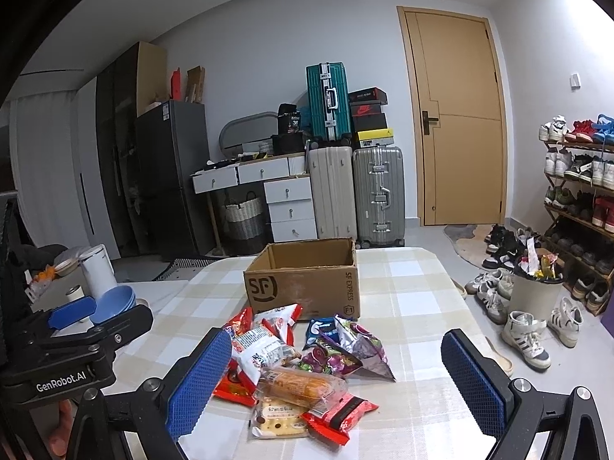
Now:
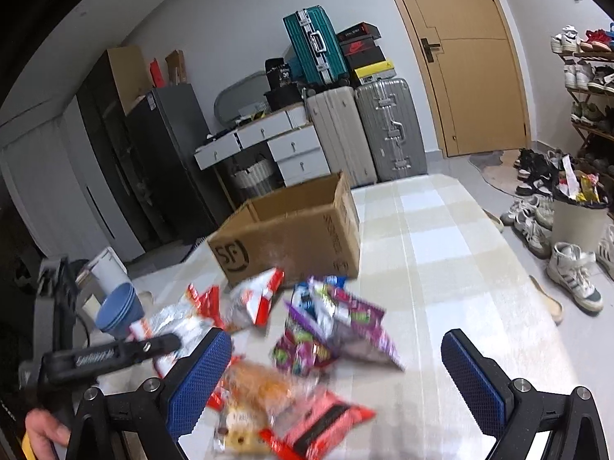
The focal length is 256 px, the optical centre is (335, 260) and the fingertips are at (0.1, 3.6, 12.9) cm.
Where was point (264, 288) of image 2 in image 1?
[289, 318]
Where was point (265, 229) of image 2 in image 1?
[297, 273]
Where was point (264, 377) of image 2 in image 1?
[308, 376]
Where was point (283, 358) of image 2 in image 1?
[308, 369]
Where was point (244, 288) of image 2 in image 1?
[272, 315]
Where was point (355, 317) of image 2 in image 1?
[371, 342]
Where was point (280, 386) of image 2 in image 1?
[324, 381]
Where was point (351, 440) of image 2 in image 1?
[362, 424]
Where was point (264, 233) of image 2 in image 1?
[295, 276]
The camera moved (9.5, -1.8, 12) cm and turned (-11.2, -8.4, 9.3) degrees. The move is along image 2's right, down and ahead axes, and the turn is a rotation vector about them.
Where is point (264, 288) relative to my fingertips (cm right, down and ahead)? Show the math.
Same point in image 1: (289, 318)
Lens distortion: small
Without the rotation = (289, 318) rotated by (11.2, 8.4, -9.3) degrees = (333, 270)
Parallax in x = 333 − 264 = 69 px
Pixels from centre = 333 − 335 = -2 px
Depth = (focal length × move right − pixels from centre × move ahead) / parallax = (256 × 9.5 − (-2) × 12) / 69 = (2432 − (-24)) / 69 = 2456 / 69 = 35.6 cm
Right of the camera ≈ -10.2 cm
Down from the camera ≈ 3.9 cm
From the fingertips = (right, down, depth) − fingertips = (-10.2, 3.9, 35.6) − (0.1, 3.6, 12.9) = (-10.3, 0.3, 22.7) cm
If I closed now, would that point be between the fingertips? no
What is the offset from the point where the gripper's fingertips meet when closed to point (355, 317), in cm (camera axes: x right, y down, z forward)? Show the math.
Same point in image 1: (371, 342)
Lens distortion: small
Without the rotation = (371, 342) rotated by (11.2, 8.4, -9.3) degrees = (417, 282)
Parallax in x = 417 − 355 = 62 px
Pixels from centre = 417 − 335 = 82 px
Depth = (focal length × move right − pixels from centre × move ahead) / parallax = (256 × 9.5 − 82 × 12) / 62 = (2432 − 984) / 62 = 1448 / 62 = 23.4 cm
Right of the camera = (x − centre x) × depth / focal length = (355 − 335) × 23.4 / 256 = 1.8 cm
Down from the camera = (y − centre y) × depth / focal length = (317 − 260) × 23.4 / 256 = 5.2 cm
From the fingertips = (right, down, depth) − fingertips = (1.8, 5.2, 23.4) − (0.1, 3.6, 12.9) = (1.7, 1.6, 10.5) cm
If I closed now, would that point be between the fingertips? no
